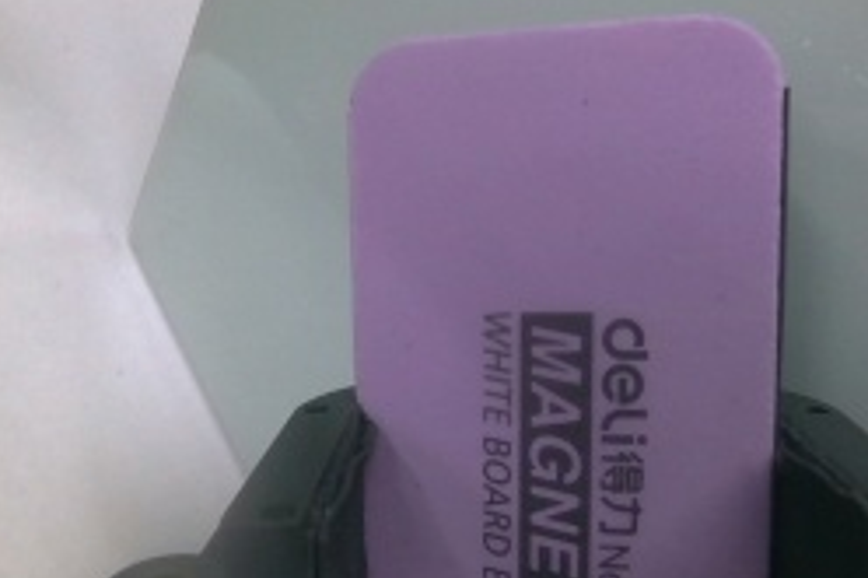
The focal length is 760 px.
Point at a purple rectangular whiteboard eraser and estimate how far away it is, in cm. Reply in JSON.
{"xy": [568, 148], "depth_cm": 8.3}
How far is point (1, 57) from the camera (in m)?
0.291
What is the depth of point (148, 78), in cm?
30.2
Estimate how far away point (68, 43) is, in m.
0.305
